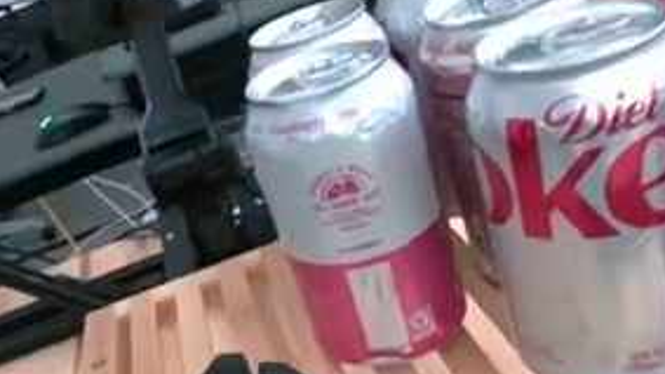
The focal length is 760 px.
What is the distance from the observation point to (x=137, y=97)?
1.151 meters

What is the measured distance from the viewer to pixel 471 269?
0.368 m

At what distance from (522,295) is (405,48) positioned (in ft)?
0.451

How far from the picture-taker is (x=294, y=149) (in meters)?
0.273

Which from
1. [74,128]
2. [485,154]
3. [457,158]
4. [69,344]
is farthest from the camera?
[74,128]

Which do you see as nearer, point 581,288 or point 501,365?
point 581,288

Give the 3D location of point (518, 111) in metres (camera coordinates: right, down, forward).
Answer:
(0.052, -0.021, 0.234)

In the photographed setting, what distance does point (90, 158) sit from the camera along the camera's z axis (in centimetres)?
109.3

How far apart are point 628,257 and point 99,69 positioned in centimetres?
132.8

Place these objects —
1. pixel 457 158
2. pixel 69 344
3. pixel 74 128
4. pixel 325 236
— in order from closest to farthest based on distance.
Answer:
pixel 325 236
pixel 457 158
pixel 69 344
pixel 74 128

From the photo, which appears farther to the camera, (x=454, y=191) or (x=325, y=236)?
(x=454, y=191)

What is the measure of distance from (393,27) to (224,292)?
0.164 metres

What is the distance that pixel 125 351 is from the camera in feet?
1.268

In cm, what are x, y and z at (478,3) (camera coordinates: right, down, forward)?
(5.2, -6.7, 30.3)

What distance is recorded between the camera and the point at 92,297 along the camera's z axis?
74.5 centimetres

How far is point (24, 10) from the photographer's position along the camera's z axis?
437 mm

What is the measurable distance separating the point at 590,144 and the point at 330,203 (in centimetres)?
8.9

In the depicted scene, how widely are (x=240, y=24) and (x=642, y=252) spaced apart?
92.5 centimetres

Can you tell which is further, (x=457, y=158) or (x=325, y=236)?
(x=457, y=158)

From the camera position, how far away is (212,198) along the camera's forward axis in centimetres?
74.1

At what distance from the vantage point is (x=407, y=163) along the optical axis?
28.2 cm

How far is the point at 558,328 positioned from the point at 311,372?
111 millimetres

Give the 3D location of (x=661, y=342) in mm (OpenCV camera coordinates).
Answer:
(103, 50, 258)
